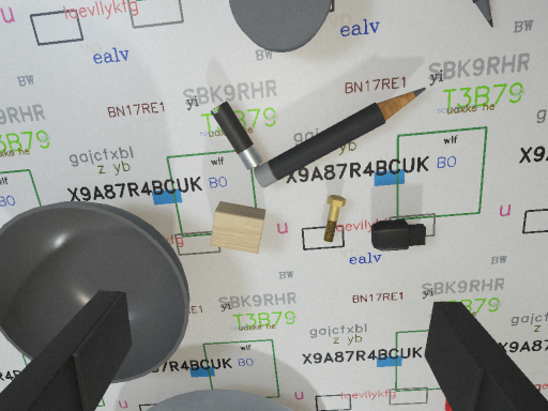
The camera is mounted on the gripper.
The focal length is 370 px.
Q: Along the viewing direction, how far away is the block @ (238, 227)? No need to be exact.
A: 0.28 m
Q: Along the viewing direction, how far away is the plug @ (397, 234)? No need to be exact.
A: 0.28 m
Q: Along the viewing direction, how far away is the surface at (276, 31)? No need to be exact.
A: 0.22 m
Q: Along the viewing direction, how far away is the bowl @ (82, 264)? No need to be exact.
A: 0.32 m
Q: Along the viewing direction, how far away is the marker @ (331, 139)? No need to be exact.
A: 0.26 m
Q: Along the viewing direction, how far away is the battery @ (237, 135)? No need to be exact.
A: 0.27 m
